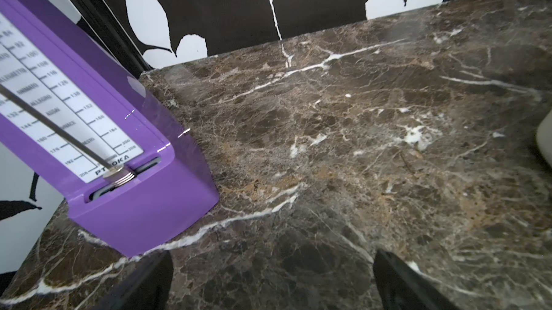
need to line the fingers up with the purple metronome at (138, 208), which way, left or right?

left

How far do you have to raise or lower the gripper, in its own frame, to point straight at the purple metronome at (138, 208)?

down: 0.028 m

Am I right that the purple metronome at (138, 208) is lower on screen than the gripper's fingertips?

no

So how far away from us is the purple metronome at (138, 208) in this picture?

0.163 m

